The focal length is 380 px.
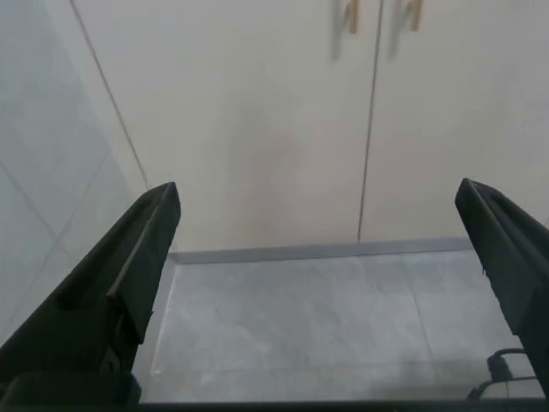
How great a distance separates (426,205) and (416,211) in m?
0.02

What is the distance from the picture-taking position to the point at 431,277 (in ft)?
2.75

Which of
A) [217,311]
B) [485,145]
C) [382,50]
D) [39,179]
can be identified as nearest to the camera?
[39,179]

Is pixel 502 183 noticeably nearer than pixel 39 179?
No

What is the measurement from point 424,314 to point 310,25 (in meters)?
0.62

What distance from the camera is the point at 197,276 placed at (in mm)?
878

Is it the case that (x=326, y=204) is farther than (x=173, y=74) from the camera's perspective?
Yes

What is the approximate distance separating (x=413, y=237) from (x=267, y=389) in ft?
1.41

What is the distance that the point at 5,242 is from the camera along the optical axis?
38.8 cm

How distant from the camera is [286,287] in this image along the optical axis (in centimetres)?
84.8

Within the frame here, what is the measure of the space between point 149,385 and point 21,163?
0.50m

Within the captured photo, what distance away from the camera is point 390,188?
0.69 meters

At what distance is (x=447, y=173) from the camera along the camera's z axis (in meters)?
0.67

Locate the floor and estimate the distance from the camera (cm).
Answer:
(305, 321), 79.1 cm

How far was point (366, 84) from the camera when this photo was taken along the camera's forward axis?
1.812ft

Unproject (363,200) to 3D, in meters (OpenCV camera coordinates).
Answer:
(0.171, -0.010, 0.715)

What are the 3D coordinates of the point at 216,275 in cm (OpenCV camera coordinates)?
(-13.6, 16.2, 88.0)

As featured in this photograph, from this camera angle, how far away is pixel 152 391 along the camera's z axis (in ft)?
2.33
